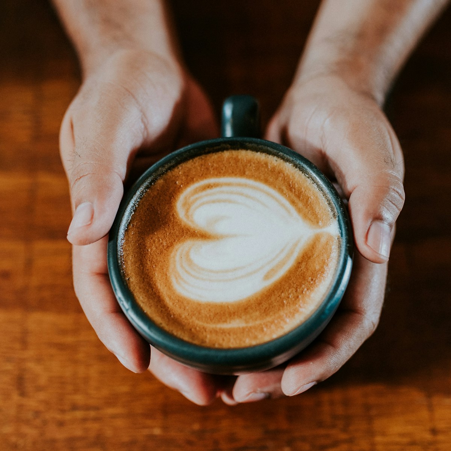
Side to side, the width of the mug near <250, 354> is about 10.4 cm.
The mug near <250, 354> appears at a camera distance of 28.3 cm.
